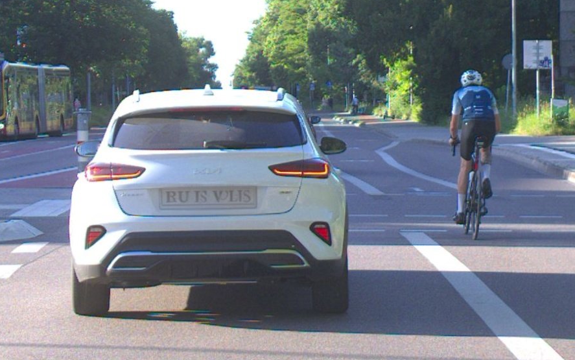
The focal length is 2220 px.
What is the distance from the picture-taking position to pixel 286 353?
12573 millimetres

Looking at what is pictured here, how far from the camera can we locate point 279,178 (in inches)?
529

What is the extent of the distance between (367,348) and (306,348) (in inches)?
13.7

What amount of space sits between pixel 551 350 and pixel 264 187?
6.70ft

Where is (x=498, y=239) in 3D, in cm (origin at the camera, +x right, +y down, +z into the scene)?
(205, 57, 2172)

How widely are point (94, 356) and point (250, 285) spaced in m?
1.65

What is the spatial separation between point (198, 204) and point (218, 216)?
0.14 metres

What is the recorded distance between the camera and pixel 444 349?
12.6m

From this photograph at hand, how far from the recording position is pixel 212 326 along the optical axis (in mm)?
13837

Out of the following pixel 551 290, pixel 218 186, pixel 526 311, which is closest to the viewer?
pixel 218 186

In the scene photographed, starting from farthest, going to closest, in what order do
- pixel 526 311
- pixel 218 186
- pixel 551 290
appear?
1. pixel 551 290
2. pixel 526 311
3. pixel 218 186

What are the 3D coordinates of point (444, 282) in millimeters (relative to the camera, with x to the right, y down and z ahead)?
(1174, 762, 16715)

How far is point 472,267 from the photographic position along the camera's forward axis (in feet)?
58.6

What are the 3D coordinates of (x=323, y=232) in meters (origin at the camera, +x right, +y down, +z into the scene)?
(0.22, 0.32, 13.51)

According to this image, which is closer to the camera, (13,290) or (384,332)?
(384,332)

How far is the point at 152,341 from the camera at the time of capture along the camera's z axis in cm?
1309

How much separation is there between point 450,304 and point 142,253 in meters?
2.66

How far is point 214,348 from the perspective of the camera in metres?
12.7

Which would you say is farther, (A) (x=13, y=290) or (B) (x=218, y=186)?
(A) (x=13, y=290)

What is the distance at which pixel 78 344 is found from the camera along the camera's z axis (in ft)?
42.4

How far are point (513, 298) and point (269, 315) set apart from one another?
2118 millimetres

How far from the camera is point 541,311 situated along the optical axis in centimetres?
1466

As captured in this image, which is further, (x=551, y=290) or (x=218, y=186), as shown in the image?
(x=551, y=290)
